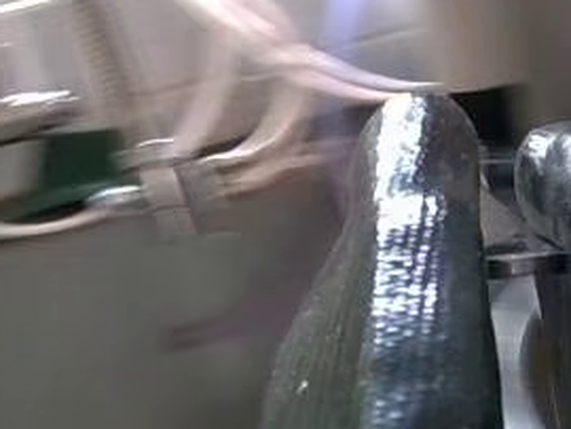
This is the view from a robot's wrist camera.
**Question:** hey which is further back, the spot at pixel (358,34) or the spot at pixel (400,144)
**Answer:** It would be the spot at pixel (358,34).

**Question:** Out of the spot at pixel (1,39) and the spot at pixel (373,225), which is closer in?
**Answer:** Going with the spot at pixel (373,225).

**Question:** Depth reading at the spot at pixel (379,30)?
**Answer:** That's 55.2 centimetres.

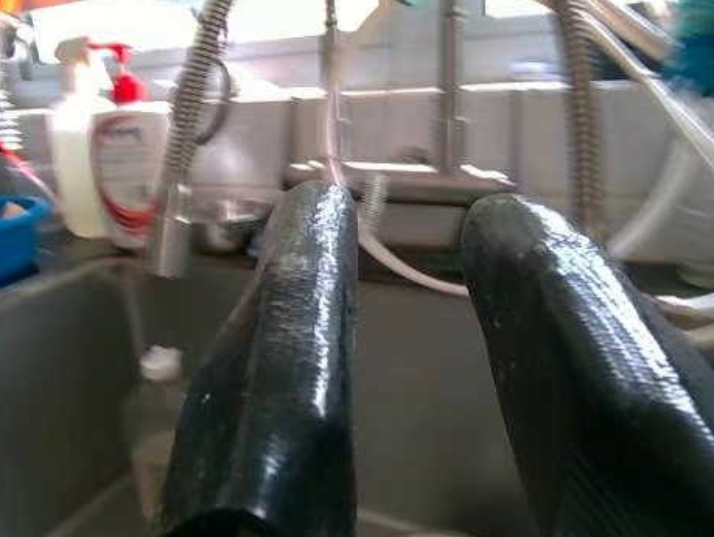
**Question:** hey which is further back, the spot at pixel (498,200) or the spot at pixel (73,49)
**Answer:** It would be the spot at pixel (73,49).

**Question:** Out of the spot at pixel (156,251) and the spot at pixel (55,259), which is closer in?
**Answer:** Going with the spot at pixel (156,251).

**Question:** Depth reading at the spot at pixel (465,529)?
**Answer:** That's 51.1 centimetres.

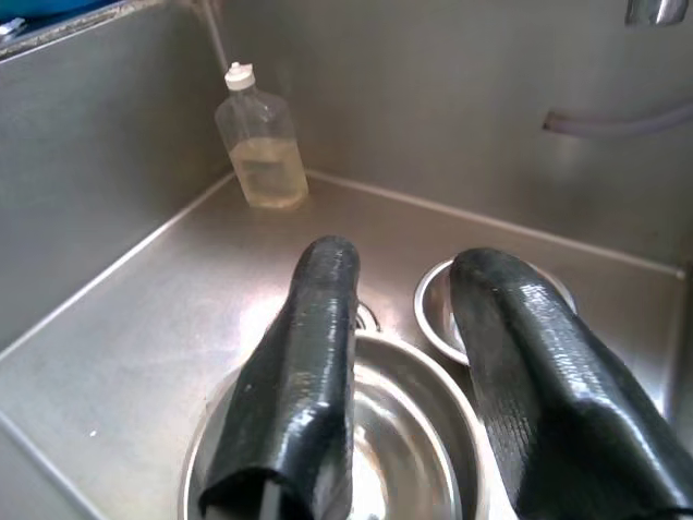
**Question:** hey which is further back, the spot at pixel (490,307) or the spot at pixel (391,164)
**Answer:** It would be the spot at pixel (391,164).

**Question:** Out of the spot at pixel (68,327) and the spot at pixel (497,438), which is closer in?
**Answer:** Going with the spot at pixel (497,438).

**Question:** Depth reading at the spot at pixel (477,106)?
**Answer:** That's 38.4 centimetres.

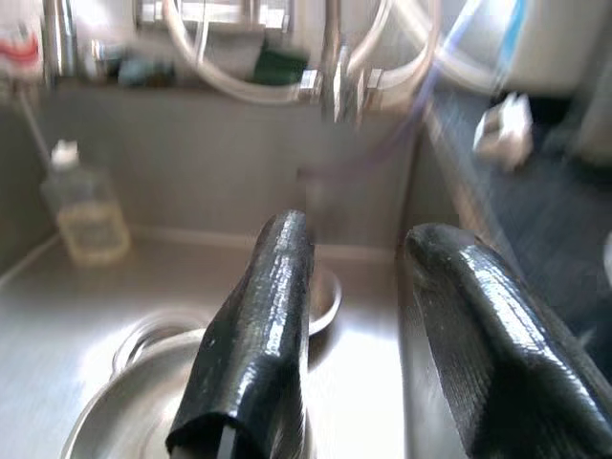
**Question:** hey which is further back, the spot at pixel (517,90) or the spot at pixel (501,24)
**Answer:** It would be the spot at pixel (501,24).

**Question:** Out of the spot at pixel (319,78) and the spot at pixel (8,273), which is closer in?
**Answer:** Going with the spot at pixel (319,78).

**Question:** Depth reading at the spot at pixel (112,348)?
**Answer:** That's 43.0 centimetres.

